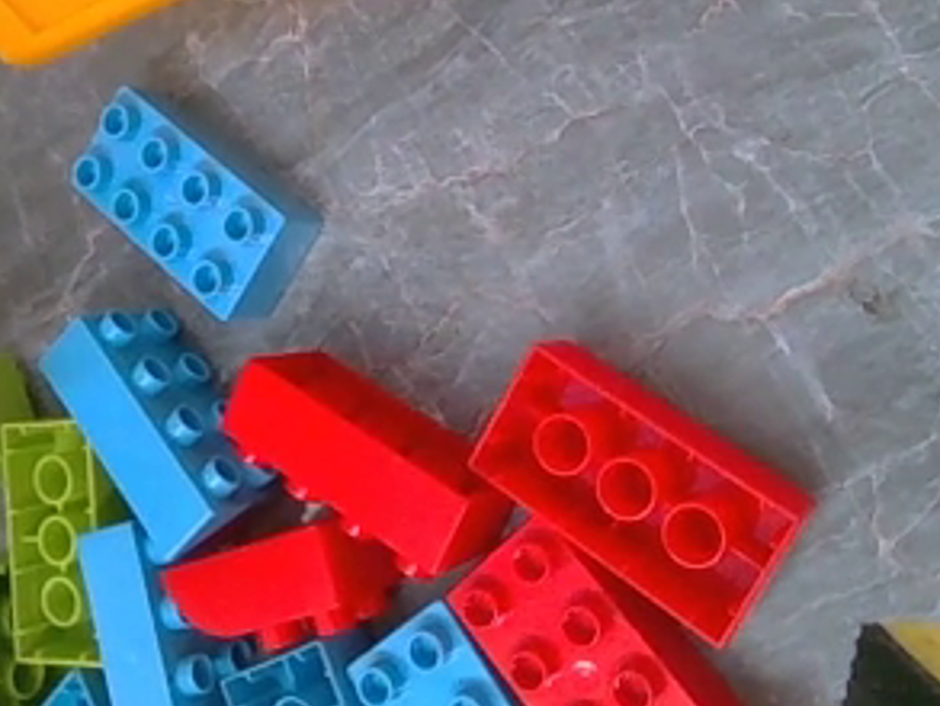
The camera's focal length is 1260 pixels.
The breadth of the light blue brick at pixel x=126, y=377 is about 35 mm.
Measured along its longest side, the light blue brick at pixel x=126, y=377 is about 64 mm.
